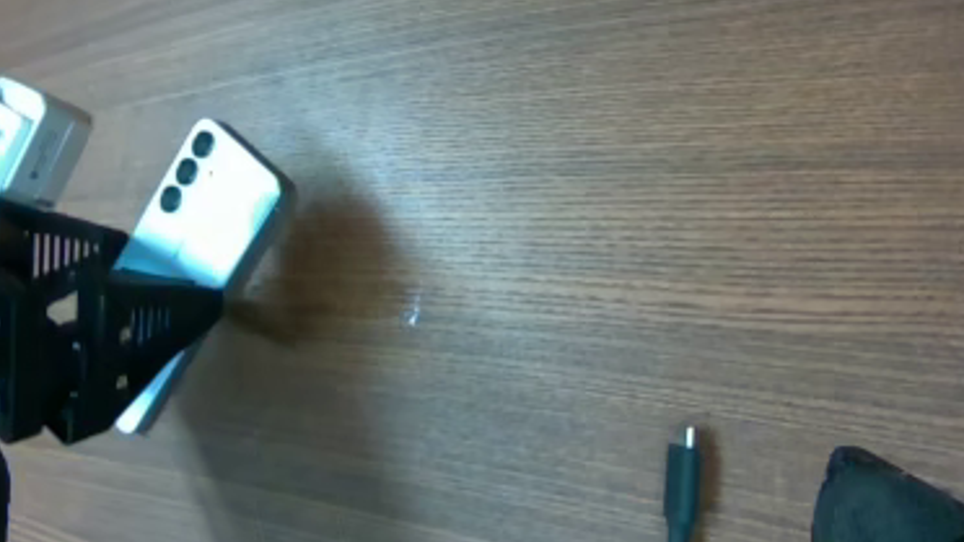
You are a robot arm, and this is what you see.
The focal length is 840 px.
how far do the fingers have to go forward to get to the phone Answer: 24.4 cm
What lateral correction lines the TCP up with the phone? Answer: left: 8.1 cm
